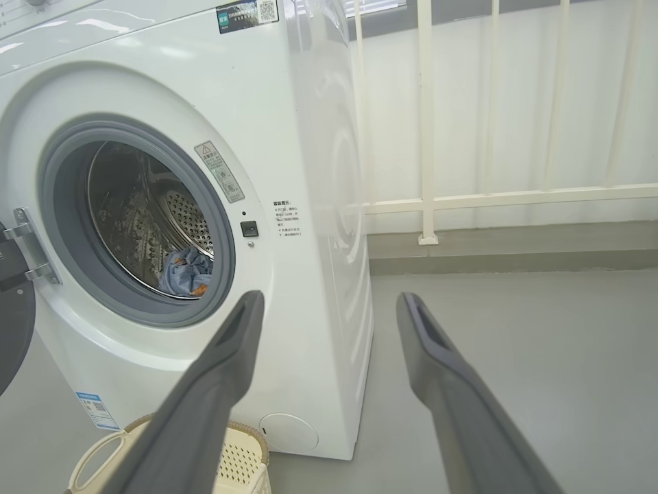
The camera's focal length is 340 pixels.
the white railing at 499,195 range from camera: 109.7 cm
depth reading for the white washing machine at 308,102: 39.0 cm
Distance (the white washing machine at 308,102, pixel 36,356): 119.0 cm
deeper of pixel 228,297 and pixel 137,298: Pixel 137,298
the cream basket at 238,460/pixel 602,240 farther from lens: Pixel 602,240
closest between pixel 332,344 and pixel 595,218: Pixel 332,344
pixel 36,356 z-depth: 99.4 cm
Euclidean distance the cream basket at 238,460 to the white railing at 499,195: 103.3 cm
